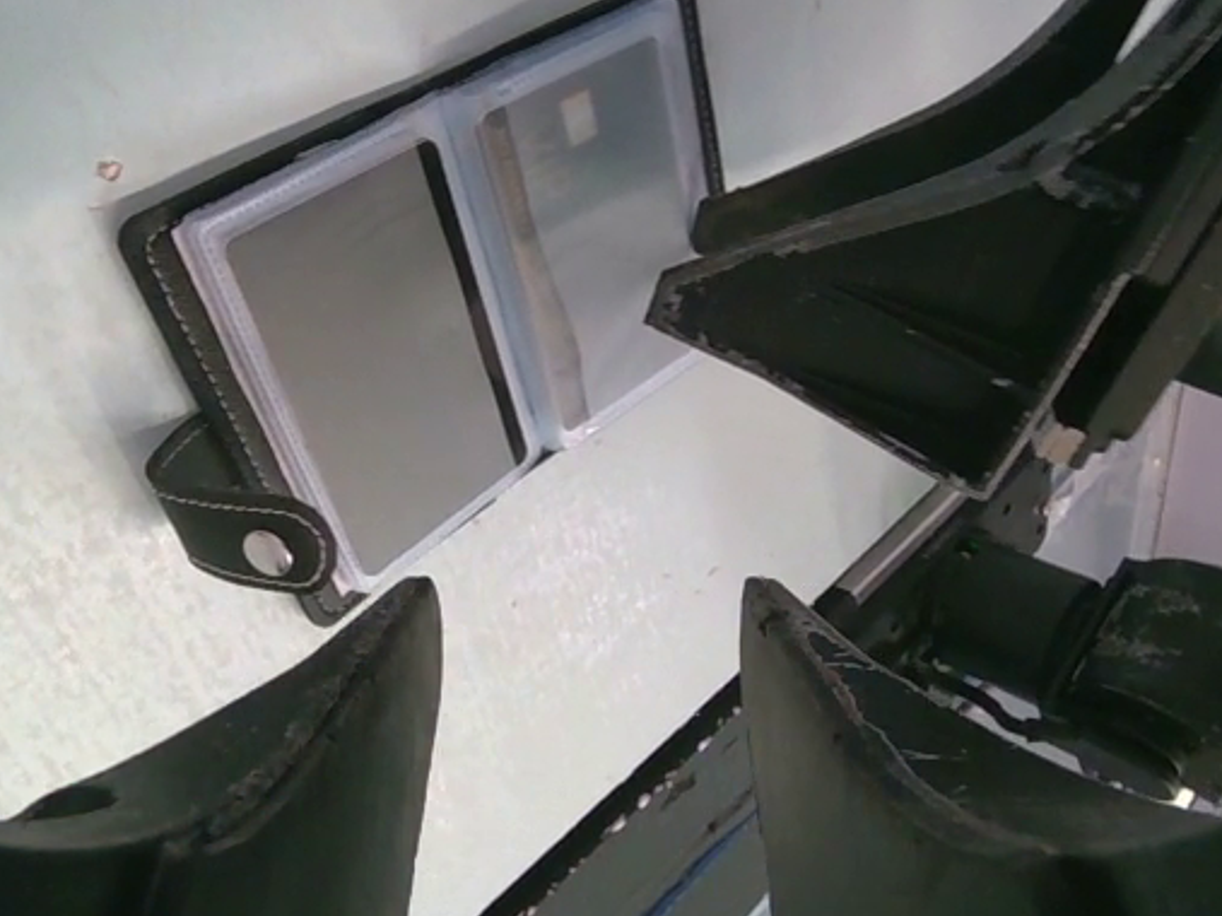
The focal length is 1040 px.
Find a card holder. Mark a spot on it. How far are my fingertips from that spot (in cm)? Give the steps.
Where the fingertips would meet: at (587, 601), depth ~ 14.9 cm
Card holder: at (398, 280), depth ~ 22.2 cm
Forward = object depth - fingertip depth = 22.2 - 14.9 = 7.3 cm
Right of the fingertips ~ -4.1 cm
Down from the fingertips ~ -6.0 cm
Distance = sqrt(forward**2 + right**2 + down**2) = sqrt(7.3**2 + (-4.1)**2 + (-6.0)**2) = 10.3 cm
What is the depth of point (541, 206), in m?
0.24
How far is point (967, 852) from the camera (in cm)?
5.7
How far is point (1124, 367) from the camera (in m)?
0.20
